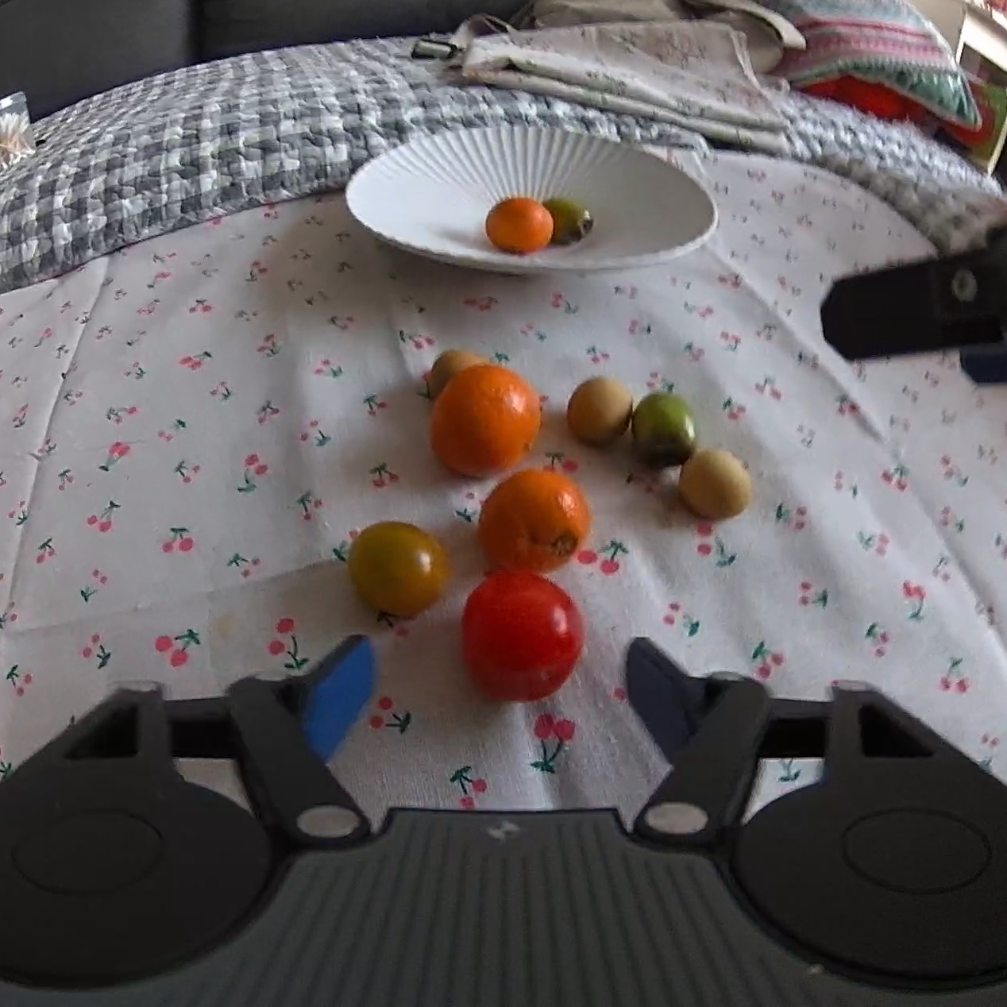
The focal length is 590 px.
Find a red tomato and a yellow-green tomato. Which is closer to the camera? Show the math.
Red tomato: at (522, 636), depth ≈ 14.1 cm
Yellow-green tomato: at (399, 567), depth ≈ 17.8 cm
Depths: 14.1 < 17.8
Answer: red tomato
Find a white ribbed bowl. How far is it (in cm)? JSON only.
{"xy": [430, 174], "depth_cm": 34.6}
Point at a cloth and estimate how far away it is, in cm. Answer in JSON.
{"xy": [113, 452], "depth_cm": 23.1}
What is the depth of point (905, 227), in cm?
35.2
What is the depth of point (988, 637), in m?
0.181
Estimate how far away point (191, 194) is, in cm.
33.9
